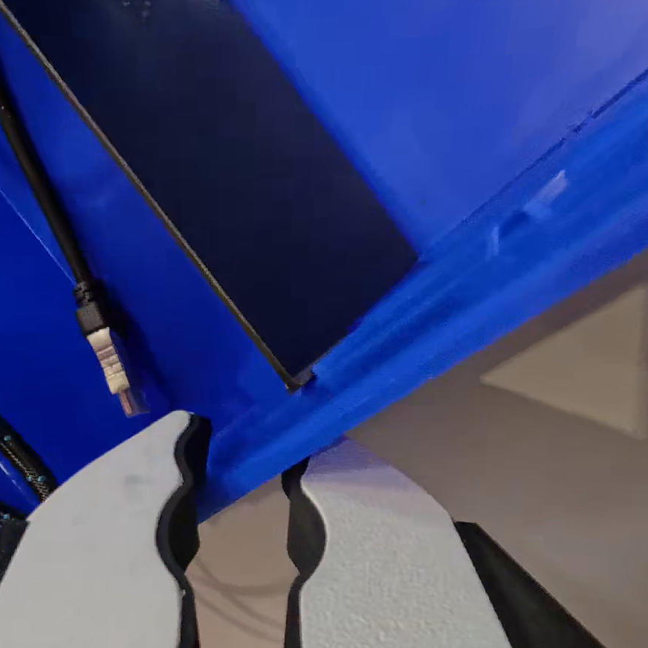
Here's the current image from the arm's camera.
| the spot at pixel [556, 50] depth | 14.0 cm |
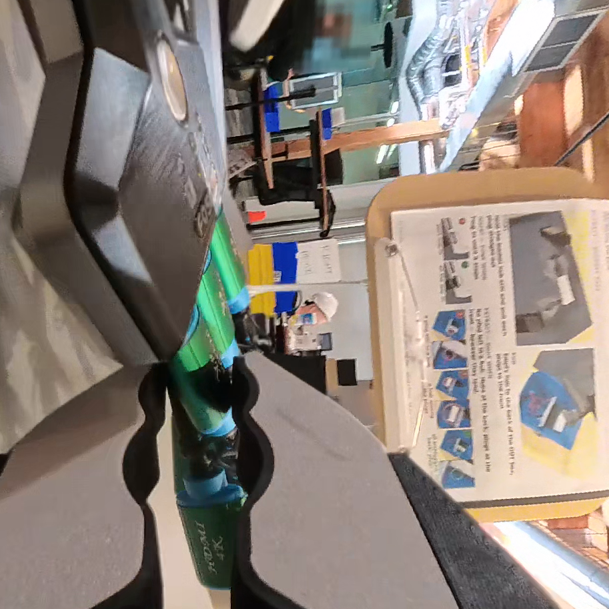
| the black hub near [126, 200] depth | 9.0 cm |
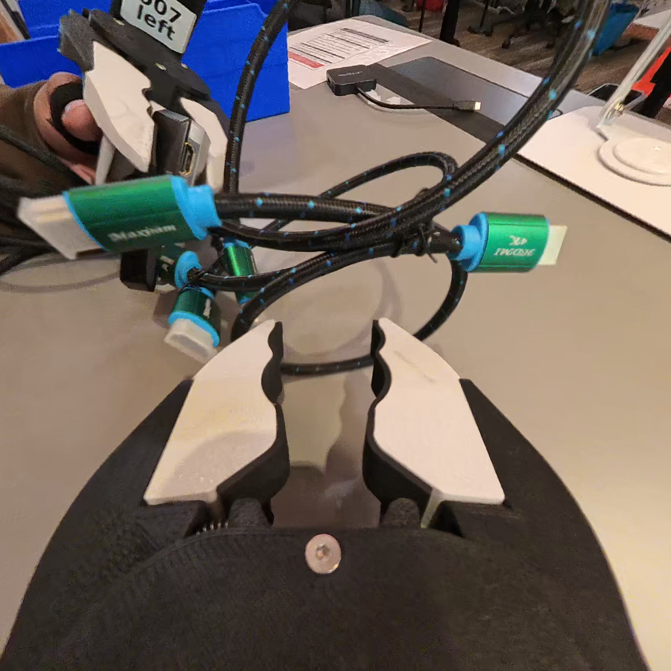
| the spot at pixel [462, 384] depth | 9.2 cm |
